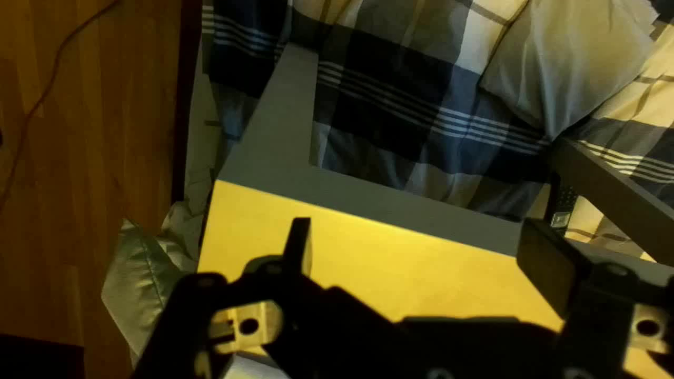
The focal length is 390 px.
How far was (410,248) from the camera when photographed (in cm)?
24.2

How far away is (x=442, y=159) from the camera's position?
622 mm

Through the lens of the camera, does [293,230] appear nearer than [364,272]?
Yes

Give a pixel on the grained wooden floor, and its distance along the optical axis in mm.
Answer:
(105, 210), 1441 mm

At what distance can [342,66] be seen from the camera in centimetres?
56.0

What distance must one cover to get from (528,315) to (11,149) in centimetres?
163.6

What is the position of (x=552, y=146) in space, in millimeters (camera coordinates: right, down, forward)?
(374, -78, 681)

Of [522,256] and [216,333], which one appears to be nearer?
[216,333]

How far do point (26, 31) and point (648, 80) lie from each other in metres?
1.512

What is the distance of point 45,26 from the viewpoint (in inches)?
43.67

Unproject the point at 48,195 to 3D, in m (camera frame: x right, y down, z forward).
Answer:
(-1.056, 0.014, 1.404)

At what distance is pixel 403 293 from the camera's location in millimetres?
261

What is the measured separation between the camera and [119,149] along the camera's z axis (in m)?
1.310

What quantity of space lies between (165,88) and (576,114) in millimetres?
1109

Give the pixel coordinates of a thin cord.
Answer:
(56,68)

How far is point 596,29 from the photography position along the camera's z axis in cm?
54.9

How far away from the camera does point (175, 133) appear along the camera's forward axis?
50.44 inches

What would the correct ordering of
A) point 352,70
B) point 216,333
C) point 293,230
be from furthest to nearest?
point 352,70
point 293,230
point 216,333

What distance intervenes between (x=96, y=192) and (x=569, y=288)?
159.2 centimetres
